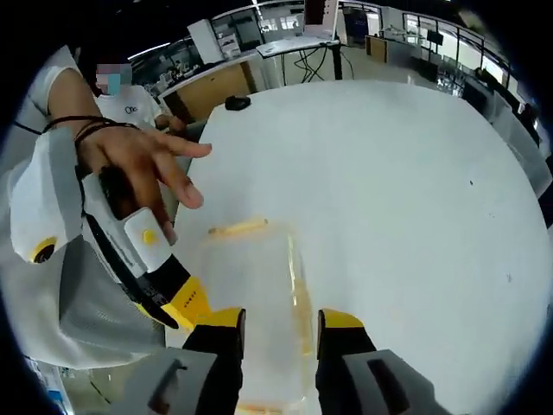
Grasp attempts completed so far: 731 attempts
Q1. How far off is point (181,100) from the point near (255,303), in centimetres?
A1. From the point near (255,303) to point (181,100) it is 205.2 centimeters.

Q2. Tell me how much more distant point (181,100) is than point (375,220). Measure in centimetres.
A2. The distance from the camera to point (181,100) minus the distance to point (375,220) comes out to 118.3 centimeters.

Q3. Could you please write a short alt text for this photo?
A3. A hand and gripper devices with yellow tips over a white table in a bright indoor room.

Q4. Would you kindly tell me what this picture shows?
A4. A wide-angle view shows a white table with a clear, flat item with yellowish edges on it, black and yellow gripper jaws in front, and a person's hand beside another white, black and yellow device on the left.

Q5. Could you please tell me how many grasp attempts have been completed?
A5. 731 attempts

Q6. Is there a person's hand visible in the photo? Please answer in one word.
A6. Yes

